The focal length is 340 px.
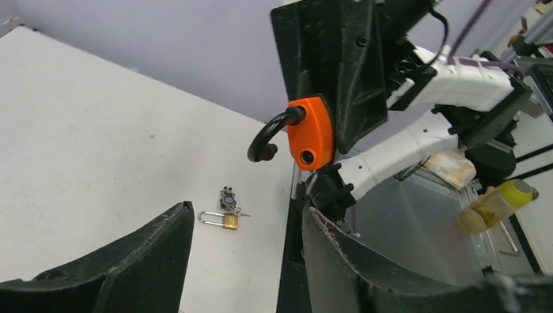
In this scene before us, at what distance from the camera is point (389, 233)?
0.794 metres

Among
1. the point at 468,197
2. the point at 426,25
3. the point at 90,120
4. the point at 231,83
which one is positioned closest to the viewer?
the point at 90,120

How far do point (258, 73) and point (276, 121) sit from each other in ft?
2.267

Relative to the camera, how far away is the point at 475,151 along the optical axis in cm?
155.0

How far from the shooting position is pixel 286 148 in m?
0.842

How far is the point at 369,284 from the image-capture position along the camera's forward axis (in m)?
0.066

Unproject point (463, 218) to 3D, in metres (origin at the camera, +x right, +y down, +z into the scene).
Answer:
(0.497, 0.166, 0.925)

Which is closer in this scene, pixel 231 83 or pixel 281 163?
pixel 281 163

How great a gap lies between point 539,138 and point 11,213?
227.8 centimetres

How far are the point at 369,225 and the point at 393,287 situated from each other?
75.9 centimetres

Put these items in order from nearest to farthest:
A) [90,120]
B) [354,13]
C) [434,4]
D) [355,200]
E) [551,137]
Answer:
[354,13] → [434,4] → [355,200] → [90,120] → [551,137]

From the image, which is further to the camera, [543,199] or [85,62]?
[543,199]

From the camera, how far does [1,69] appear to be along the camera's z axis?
66.0 centimetres

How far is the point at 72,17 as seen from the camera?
78.9cm

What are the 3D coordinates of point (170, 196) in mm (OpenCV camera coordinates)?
(-198, 74, 625)

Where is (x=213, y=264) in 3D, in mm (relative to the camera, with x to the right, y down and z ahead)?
(-108, 184, 570)

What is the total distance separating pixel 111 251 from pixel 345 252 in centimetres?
6.2

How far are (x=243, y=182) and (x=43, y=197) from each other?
1.188ft

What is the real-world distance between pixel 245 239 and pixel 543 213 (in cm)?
251.1

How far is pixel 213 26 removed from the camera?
77.2 centimetres

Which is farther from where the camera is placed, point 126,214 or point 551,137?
point 551,137

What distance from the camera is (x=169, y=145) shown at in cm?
70.4

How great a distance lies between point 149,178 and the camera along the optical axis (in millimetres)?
633
